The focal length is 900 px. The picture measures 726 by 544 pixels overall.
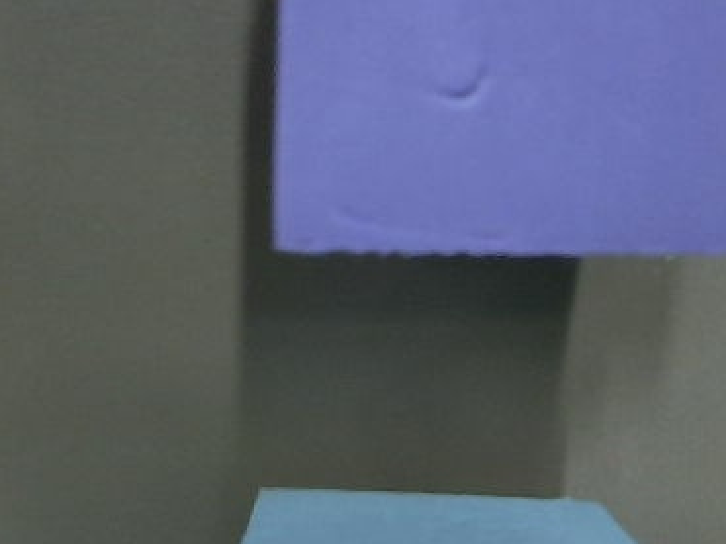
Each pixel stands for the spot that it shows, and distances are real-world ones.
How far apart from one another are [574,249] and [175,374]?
94mm

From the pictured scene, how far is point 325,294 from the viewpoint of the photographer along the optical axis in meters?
0.179

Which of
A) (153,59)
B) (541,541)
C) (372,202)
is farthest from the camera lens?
(153,59)

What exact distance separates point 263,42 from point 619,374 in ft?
0.324

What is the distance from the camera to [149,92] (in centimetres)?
16.5

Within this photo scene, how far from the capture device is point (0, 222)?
0.555 ft

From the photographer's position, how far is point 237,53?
0.538 feet

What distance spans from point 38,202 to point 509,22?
0.101 meters

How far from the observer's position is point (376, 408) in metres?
0.186

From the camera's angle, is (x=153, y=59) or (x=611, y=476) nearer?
(x=153, y=59)

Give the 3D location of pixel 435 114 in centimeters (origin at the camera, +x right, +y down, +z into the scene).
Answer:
(0.9, -1.9, 11.1)

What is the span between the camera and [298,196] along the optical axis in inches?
4.42

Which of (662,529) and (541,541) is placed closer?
(541,541)

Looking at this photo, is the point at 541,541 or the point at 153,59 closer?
the point at 541,541

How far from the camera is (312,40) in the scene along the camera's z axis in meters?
0.108

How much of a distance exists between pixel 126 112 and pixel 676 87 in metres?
0.099

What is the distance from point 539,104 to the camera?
11.1cm

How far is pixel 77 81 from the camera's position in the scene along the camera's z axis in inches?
6.43

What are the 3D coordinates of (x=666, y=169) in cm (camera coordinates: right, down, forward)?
(3.8, -1.3, 11.4)

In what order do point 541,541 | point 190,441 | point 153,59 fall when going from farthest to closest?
point 190,441, point 153,59, point 541,541

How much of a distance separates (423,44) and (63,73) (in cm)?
8.3

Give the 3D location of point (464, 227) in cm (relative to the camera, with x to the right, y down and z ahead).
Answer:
(1.3, -0.6, 11.4)

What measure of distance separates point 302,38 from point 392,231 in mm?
26
